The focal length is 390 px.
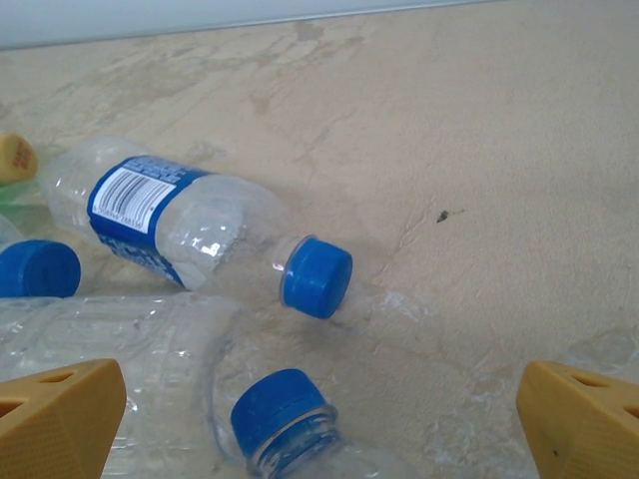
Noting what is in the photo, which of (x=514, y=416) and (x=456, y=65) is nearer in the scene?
(x=514, y=416)

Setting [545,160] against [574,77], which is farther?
[574,77]

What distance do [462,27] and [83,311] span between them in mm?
340

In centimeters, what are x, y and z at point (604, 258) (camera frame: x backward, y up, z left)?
(-17.3, -1.0, -12.7)

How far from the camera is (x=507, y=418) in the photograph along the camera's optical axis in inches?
5.52

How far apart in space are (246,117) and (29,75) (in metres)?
0.281

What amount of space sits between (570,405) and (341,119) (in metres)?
0.226

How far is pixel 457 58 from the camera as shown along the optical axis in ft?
0.964

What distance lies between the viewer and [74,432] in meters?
0.078

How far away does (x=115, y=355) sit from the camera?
0.114 meters

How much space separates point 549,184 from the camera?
0.671 ft

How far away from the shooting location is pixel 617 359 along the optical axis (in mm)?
147

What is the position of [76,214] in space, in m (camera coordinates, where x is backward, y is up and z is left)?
(-0.186, 0.011, 0.115)

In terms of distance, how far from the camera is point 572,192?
0.199 meters

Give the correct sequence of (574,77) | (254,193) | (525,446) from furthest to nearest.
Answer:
(574,77) → (254,193) → (525,446)

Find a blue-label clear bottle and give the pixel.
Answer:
[170,220]

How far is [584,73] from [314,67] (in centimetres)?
19.2

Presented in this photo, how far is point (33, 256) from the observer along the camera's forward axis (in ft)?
0.563
